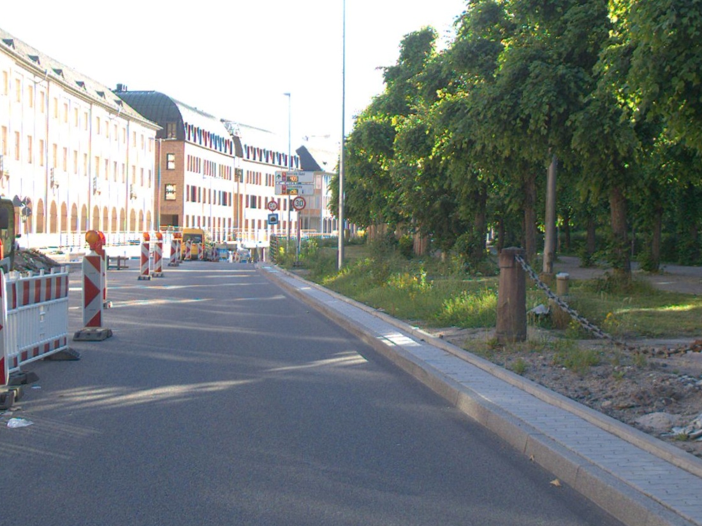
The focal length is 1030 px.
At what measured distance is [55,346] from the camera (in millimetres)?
12018

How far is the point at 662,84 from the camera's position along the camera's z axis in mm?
16980

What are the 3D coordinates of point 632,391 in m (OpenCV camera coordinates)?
(2.30, 1.01, 8.62)

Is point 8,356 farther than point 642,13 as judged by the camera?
No

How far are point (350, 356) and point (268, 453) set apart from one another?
5586mm

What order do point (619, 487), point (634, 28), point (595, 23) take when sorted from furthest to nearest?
point (595, 23), point (634, 28), point (619, 487)

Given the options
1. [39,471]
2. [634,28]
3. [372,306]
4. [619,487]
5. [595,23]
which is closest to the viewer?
[619,487]

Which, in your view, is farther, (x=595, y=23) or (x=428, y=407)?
(x=595, y=23)

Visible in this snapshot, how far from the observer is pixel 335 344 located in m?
14.3

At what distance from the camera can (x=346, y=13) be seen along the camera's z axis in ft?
98.0

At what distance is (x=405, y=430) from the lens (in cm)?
811

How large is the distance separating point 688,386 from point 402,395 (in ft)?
8.72

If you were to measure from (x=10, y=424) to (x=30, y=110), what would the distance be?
2829 inches

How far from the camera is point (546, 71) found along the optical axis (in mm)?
22588

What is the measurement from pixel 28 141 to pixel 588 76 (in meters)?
61.9

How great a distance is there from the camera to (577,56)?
2395 centimetres

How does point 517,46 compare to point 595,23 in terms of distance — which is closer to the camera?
point 595,23

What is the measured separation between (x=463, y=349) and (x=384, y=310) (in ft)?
18.2

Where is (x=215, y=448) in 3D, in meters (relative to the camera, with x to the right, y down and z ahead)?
(-0.98, 1.28, 7.43)

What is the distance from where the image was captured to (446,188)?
45325mm

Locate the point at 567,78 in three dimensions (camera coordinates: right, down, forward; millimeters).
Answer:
(4635, -3783, 22253)

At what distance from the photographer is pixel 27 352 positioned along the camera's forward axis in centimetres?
1099

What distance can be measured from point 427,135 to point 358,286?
15.6m
